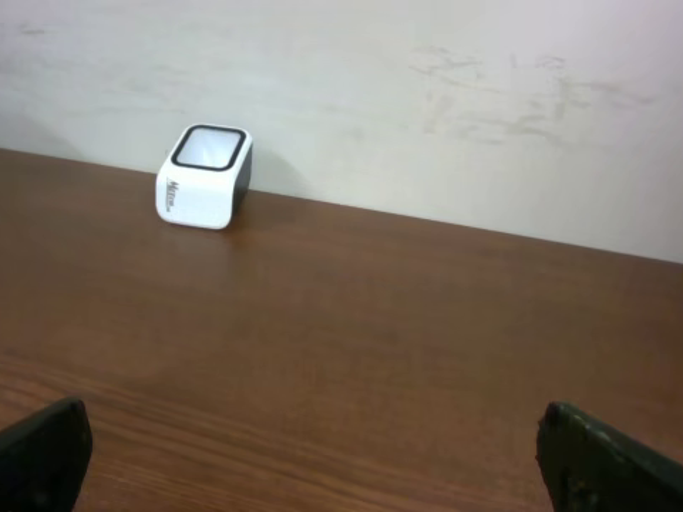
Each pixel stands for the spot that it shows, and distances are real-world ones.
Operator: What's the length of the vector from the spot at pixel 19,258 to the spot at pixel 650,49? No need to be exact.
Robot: 67 cm
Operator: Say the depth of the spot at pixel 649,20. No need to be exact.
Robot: 47 cm
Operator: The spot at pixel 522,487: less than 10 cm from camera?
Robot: no
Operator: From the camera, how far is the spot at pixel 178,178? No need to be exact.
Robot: 51 cm
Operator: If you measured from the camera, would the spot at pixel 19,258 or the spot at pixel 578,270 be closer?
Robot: the spot at pixel 19,258
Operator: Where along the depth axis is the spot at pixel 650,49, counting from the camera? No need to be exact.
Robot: 49 cm
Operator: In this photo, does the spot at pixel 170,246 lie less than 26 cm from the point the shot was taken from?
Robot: no
